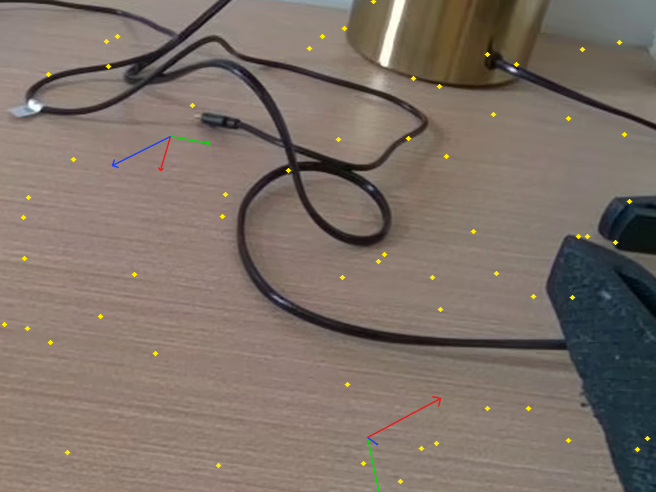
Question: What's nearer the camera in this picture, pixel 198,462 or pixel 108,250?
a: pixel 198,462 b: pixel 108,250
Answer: a

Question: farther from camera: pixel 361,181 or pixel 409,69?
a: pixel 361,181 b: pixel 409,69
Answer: b

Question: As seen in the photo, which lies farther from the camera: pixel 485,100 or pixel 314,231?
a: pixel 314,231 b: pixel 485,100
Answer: b

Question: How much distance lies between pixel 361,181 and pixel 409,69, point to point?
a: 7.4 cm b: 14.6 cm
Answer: b

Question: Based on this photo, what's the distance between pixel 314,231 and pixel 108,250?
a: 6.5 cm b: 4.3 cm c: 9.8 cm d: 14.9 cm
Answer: c

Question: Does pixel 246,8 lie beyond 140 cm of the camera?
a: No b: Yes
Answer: a

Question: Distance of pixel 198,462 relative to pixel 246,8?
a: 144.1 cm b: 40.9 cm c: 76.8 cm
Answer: b

